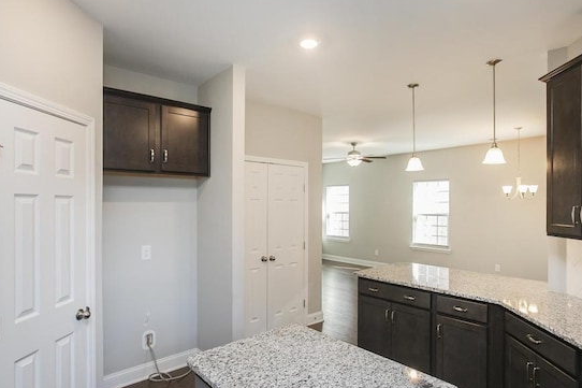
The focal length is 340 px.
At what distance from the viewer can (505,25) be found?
2.24m

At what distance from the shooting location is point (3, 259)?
1593mm

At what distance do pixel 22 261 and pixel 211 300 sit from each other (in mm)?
1744

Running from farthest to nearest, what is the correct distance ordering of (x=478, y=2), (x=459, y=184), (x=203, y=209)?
(x=459, y=184)
(x=203, y=209)
(x=478, y=2)

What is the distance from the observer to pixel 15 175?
5.43 ft

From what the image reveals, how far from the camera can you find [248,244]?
3.79 metres

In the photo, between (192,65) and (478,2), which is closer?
(478,2)

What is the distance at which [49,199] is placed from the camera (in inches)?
73.8

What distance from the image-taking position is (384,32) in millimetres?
2369

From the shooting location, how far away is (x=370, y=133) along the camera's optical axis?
18.9 ft

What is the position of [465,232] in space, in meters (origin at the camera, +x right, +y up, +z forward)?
(3.54, -0.79, 6.75)

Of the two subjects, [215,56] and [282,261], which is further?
[282,261]

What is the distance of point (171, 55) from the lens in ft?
9.25

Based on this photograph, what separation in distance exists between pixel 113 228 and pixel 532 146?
6.58 m

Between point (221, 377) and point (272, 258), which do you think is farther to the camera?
point (272, 258)

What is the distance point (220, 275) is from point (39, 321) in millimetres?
1452

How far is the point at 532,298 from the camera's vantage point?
2345 millimetres

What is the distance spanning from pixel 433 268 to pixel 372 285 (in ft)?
2.56

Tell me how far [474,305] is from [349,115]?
115 inches

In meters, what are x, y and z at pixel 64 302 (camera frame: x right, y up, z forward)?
(-1.27, -0.62, 1.97)

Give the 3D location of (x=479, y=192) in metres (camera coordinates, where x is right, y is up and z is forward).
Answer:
(3.71, 0.02, 6.56)

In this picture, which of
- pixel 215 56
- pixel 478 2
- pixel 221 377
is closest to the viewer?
pixel 221 377

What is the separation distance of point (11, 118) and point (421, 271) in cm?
321
